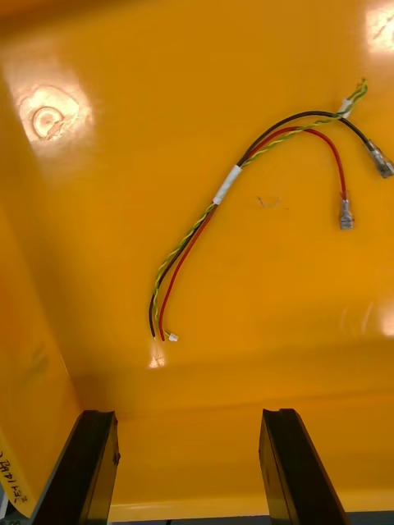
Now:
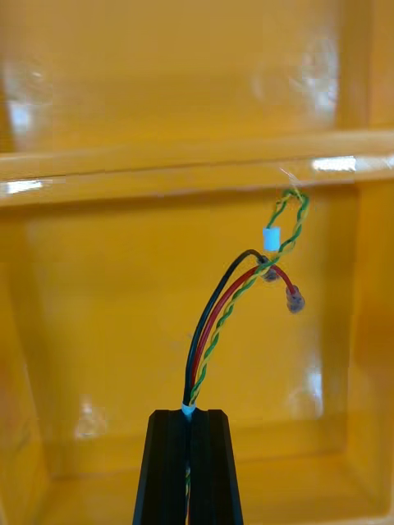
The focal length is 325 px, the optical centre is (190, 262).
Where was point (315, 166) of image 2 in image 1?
out of view
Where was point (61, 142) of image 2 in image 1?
out of view
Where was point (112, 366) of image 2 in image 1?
[139, 261]
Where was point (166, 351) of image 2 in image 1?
[214, 231]
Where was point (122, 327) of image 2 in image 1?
[145, 199]
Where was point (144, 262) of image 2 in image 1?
[164, 84]
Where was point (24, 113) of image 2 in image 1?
out of view
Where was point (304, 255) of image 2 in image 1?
out of view
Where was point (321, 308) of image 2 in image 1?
out of view
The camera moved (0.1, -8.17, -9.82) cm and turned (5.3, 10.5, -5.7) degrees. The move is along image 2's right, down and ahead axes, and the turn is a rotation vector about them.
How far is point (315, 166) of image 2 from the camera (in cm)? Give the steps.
Match in image 1: out of view, so can't triangulate
Depth by eye: about 20.0 cm
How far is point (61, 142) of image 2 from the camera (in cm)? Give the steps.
Match in image 1: out of view, so can't triangulate
Depth by eye: about 24.9 cm
